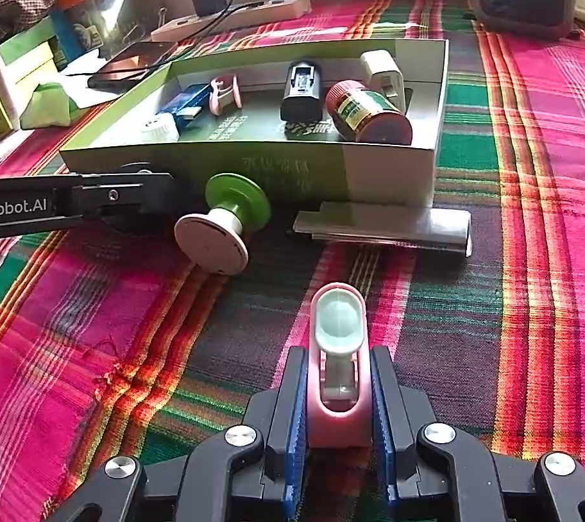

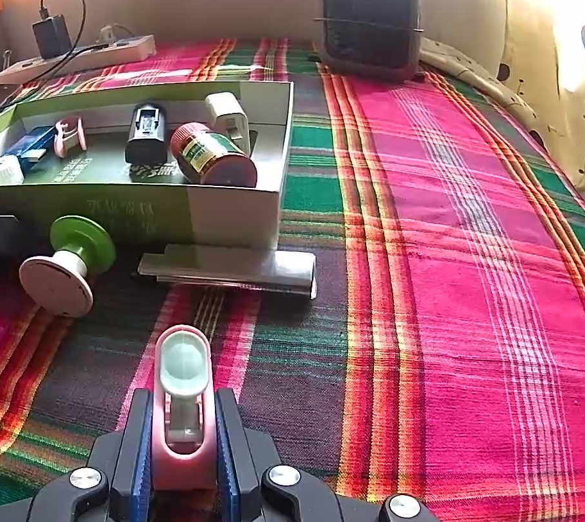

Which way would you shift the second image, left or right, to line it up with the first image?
right
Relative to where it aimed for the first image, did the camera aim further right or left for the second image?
right
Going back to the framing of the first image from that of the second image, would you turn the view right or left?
left
